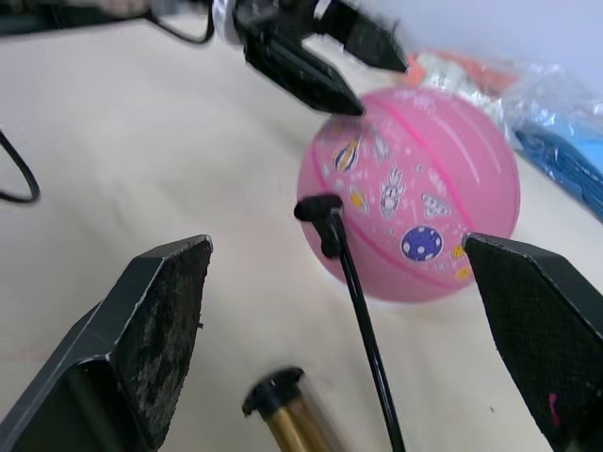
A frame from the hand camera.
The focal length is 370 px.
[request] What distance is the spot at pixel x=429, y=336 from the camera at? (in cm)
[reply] 30.6 centimeters, roughly.
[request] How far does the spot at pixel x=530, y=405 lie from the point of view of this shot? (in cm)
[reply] Estimated at 7.3 centimeters.
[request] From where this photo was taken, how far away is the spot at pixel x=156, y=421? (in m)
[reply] 0.066 meters from the camera.
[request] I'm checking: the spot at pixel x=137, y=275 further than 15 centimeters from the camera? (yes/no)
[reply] no
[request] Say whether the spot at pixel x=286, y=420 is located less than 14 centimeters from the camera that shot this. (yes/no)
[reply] no
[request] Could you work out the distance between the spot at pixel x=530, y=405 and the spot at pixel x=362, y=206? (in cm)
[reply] About 17.6 centimeters, straight-line.
